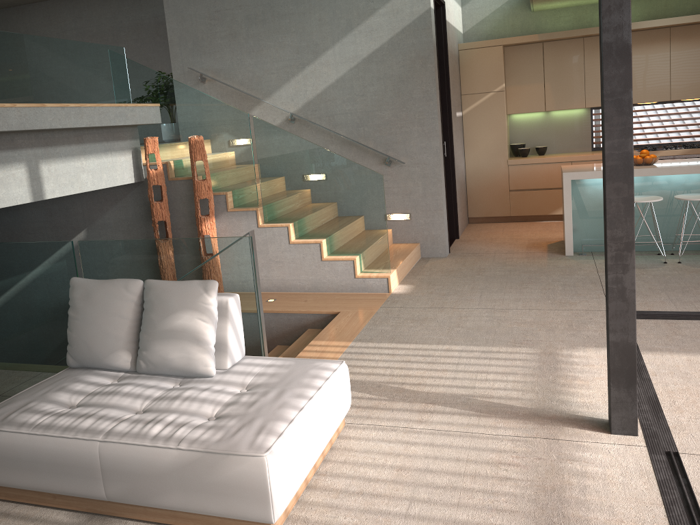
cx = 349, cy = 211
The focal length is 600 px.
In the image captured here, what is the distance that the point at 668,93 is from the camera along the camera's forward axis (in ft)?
26.1

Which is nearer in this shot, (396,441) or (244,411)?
(244,411)

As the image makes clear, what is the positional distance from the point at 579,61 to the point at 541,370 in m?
5.74

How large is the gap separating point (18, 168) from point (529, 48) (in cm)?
655

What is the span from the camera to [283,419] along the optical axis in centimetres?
257

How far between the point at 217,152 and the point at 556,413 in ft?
13.5

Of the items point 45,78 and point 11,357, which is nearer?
point 11,357

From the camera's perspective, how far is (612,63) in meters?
2.70

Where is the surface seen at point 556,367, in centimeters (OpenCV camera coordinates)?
(129, 97, 378)

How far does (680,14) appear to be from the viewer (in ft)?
26.6

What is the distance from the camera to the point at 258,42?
718 cm

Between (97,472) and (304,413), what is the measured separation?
2.98 ft

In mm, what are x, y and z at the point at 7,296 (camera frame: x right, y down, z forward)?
(-2519, 621, 4438)

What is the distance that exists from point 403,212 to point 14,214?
447 centimetres

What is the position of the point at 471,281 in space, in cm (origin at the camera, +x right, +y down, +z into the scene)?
(118, 67, 586)

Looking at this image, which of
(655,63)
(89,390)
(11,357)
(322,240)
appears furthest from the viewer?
(655,63)

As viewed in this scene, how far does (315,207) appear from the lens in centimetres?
588

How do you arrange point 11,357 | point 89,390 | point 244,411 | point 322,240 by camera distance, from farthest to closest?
1. point 322,240
2. point 11,357
3. point 89,390
4. point 244,411

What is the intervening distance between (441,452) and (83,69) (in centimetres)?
449

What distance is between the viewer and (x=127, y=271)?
407cm

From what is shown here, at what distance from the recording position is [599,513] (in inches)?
95.1

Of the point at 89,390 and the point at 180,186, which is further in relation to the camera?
the point at 180,186

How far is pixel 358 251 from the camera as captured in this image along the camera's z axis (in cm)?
581
